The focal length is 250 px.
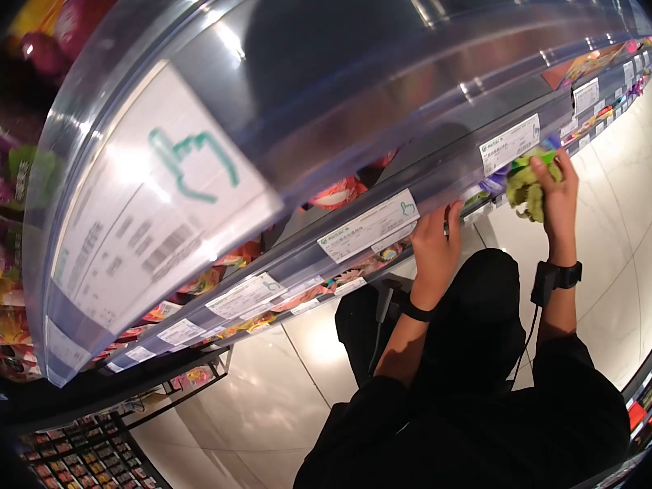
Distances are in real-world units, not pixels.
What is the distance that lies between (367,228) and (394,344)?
0.875ft

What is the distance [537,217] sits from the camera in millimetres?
259

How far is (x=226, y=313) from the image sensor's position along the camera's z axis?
0.940ft

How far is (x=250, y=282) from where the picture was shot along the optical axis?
0.845 feet

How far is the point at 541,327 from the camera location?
0.992 ft

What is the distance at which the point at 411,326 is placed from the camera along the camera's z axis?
0.38 metres

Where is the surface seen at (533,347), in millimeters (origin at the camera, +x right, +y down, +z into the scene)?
(394, 205, 327)

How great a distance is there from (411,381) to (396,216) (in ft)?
1.11

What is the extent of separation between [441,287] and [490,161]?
20.3 centimetres

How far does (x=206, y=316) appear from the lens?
0.29 m

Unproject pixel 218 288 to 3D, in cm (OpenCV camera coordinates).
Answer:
(-12.3, 5.1, 26.4)

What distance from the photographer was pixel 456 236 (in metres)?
0.33

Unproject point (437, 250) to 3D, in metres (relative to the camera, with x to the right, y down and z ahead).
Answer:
(0.150, 0.009, 0.315)

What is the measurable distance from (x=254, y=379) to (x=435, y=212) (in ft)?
3.46

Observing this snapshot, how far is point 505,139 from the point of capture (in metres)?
0.19

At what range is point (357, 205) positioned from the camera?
0.22 m

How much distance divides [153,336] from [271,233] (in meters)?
0.28
